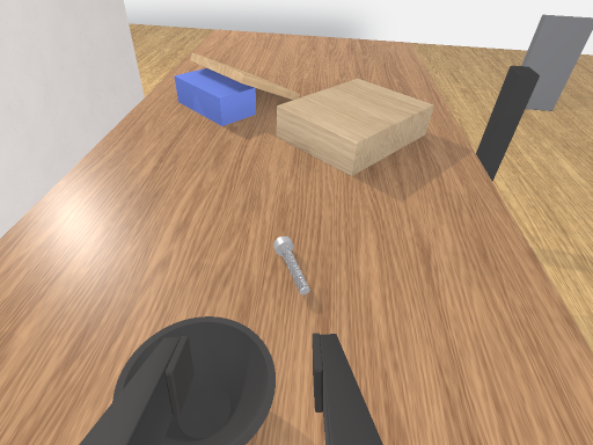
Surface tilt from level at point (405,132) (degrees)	90
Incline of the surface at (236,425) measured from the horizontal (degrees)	53
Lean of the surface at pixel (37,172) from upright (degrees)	0
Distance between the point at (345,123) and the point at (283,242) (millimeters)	227
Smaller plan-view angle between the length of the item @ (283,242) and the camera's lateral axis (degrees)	70
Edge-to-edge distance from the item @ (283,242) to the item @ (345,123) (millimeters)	164
